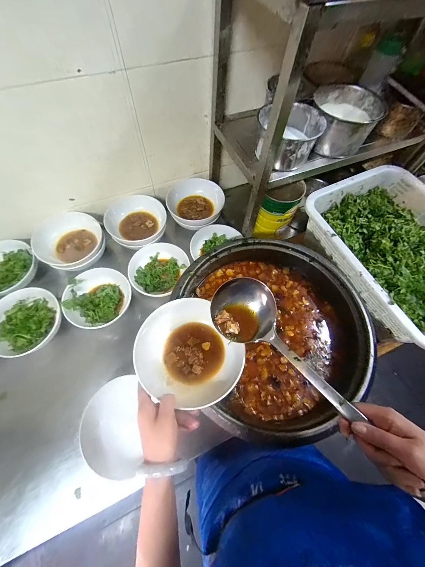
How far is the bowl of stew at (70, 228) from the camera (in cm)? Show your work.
Endpoints: (30, 241), (105, 241)
Real size ≈ 23.2 cm
Apparent size = 105 - 30 = 75 px
Focal length ≈ 230 px
Depth = focal length * real size / apparent size = 230 * 23.2 / 75 = 71.1 cm
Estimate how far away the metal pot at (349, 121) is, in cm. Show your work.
Endpoints: (344, 84), (344, 157)
Real size ≈ 19.1 cm
Apparent size = 157 - 84 = 73 px
Depth = focal length * real size / apparent size = 230 * 19.1 / 73 = 60.2 cm
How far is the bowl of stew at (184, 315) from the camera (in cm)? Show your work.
Endpoints: (132, 354), (245, 354)
Real size ≈ 20.9 cm
Apparent size = 245 - 132 = 113 px
Depth = focal length * real size / apparent size = 230 * 20.9 / 113 = 42.5 cm
